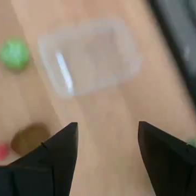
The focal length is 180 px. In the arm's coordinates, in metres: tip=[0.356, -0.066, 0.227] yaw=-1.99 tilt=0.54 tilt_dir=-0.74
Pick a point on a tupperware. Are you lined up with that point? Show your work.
Tupperware: pixel (90, 56)
Going straight down, the gripper lands at: (73, 127)
Offset right in the picture ~ 0.032 m
Offset up in the picture ~ 0.146 m
Picture right, in the arm's axes = (cos(yaw), sin(yaw)) = (cos(-1.99), sin(-1.99)) = (-0.407, -0.913)
Picture up, in the arm's axes = (-sin(yaw), cos(yaw)) = (0.913, -0.407)
Move = offset right * picture right + offset up * picture up = 0.032 * (-0.407, -0.913) + 0.146 * (0.913, -0.407) = (0.120, -0.089) m
New position = tip + move = (0.356, -0.066) + (0.120, -0.089) = (0.476, -0.155) m
Length of the move = sqrt(0.120**2 + (-0.089)**2) = 0.149 m
Lined up (within 0.02 m)? 0.149 >= 0.02, so no
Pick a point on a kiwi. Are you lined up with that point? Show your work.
Kiwi: pixel (29, 138)
Going straight down, the gripper lands at: (73, 127)
Offset right in the picture ~ -0.074 m
Offset up in the picture ~ -0.018 m
Picture right, in the arm's axes = (cos(yaw), sin(yaw)) = (cos(-1.99), sin(-1.99)) = (-0.407, -0.913)
Picture up, in the arm's axes = (-sin(yaw), cos(yaw)) = (0.913, -0.407)
Move = offset right * picture right + offset up * picture up = -0.074 * (-0.407, -0.913) + (-0.018) * (0.913, -0.407) = (0.014, 0.075) m
New position = tip + move = (0.356, -0.066) + (0.014, 0.075) = (0.370, 0.009) m
Length of the move = sqrt(0.014**2 + 0.075**2) = 0.076 m
Lined up (within 0.02 m)? 0.076 >= 0.02, so no
